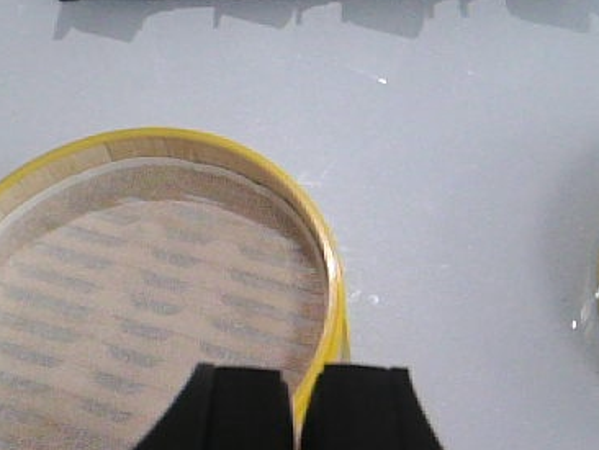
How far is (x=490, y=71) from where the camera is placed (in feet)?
1.834

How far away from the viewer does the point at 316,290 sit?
0.443 metres

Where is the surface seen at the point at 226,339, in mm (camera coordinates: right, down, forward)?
(-40, 63, 442)

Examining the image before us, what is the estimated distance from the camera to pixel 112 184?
1.616ft

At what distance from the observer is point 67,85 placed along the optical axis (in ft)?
1.911

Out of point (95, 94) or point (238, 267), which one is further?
point (95, 94)

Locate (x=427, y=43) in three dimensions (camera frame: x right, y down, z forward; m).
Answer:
(0.092, -0.130, 0.578)

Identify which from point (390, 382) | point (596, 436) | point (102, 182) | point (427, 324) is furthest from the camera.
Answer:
point (102, 182)

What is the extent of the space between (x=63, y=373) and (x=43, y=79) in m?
0.248

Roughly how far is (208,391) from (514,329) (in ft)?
1.221

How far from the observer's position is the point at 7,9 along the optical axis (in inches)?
24.82

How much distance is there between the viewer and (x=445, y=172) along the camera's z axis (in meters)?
0.516

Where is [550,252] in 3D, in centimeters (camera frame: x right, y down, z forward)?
(14.9, 1.7, 47.6)

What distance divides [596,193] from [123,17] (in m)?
0.366

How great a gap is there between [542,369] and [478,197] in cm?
11.8

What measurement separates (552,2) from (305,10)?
0.180 meters

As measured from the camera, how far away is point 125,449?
0.412m

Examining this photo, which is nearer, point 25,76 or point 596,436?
point 596,436

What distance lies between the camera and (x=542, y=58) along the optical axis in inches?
22.11

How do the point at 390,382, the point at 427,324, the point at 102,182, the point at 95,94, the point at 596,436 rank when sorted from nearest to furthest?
the point at 390,382, the point at 596,436, the point at 427,324, the point at 102,182, the point at 95,94

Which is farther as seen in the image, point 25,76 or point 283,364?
point 25,76

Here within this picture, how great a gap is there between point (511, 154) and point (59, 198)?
0.284m

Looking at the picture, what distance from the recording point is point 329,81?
1.858 feet
